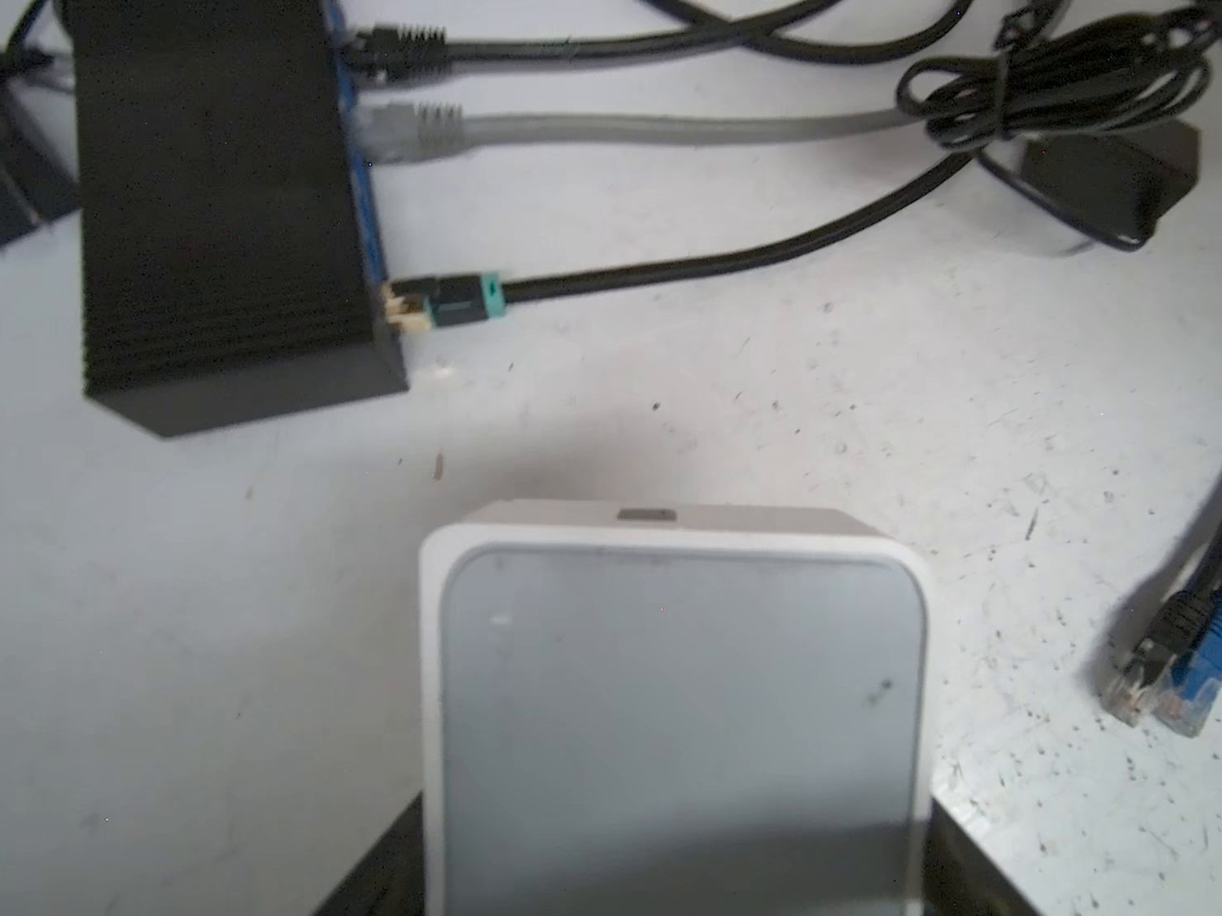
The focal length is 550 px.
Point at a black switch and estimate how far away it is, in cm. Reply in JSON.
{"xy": [225, 214], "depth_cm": 14.8}
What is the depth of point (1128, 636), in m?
0.175
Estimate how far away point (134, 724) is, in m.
0.140
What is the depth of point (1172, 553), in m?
0.185
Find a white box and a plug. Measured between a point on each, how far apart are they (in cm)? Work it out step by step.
White box: pixel (676, 723), depth ~ 7.2 cm
Plug: pixel (455, 300), depth ~ 16.1 cm
Offset across the image ~ 10.1 cm
Depth offset = 16.1 - 7.2 = 8.9 cm
Total distance = sqrt(offset across the image**2 + depth offset**2) = sqrt(10.1**2 + 8.9**2) = 13.5 cm
